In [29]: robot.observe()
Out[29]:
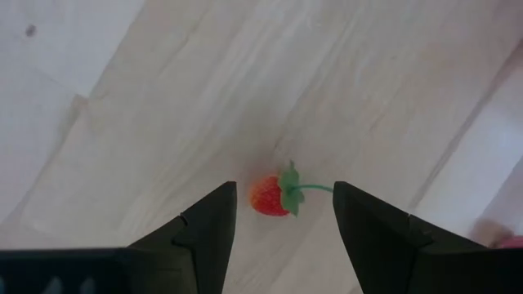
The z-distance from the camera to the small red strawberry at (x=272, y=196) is 136 millimeters.
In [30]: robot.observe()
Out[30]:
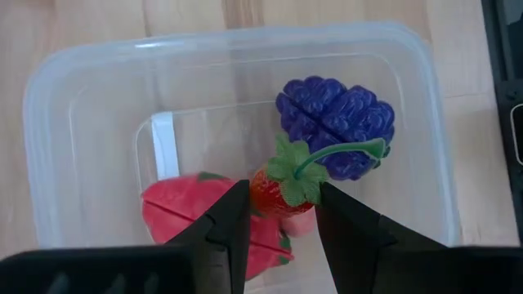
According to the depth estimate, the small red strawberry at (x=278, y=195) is 94 millimeters from the camera.
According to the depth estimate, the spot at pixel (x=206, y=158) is 157 millimeters from the camera.
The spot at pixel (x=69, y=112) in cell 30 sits 147 millimeters from the camera.
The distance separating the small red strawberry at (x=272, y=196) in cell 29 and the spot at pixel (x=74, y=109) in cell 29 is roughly 112 millimeters.
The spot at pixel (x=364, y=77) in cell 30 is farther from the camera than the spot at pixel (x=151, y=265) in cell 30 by 138 millimeters.
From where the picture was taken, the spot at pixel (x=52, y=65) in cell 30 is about 99 millimeters away.
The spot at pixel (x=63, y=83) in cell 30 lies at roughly 100 millimeters from the camera.
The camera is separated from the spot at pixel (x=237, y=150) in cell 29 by 147 millimeters.
